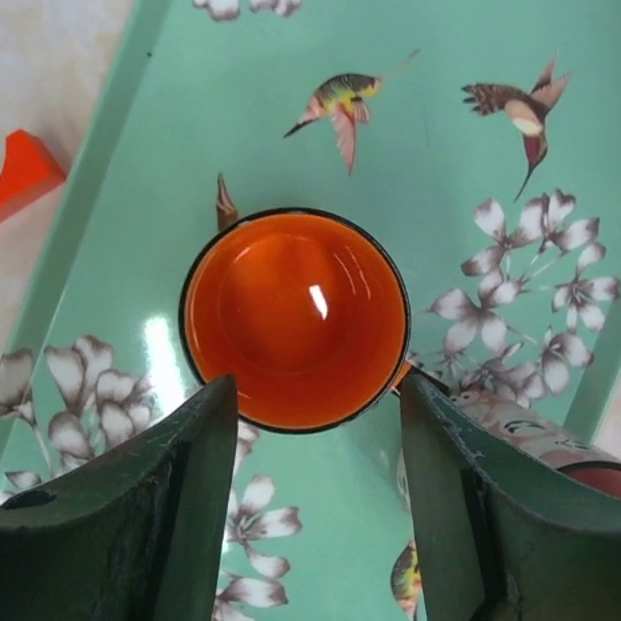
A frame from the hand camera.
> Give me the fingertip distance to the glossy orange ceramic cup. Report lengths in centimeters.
15.2 cm
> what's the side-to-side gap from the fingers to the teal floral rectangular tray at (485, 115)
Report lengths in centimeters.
8.7 cm to the right
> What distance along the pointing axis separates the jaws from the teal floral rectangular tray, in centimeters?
20.1 cm
